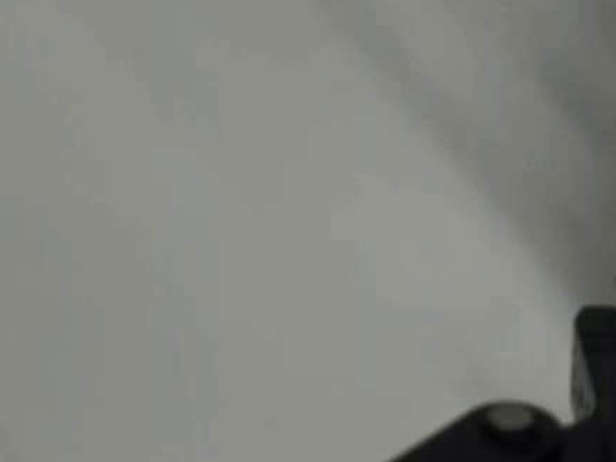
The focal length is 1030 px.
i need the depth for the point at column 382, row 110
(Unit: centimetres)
22.8 centimeters.

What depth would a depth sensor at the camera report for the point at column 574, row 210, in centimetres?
22.3 centimeters.

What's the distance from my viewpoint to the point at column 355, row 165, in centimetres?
23.3 centimeters.

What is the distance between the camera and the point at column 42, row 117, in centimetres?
25.0 centimeters.

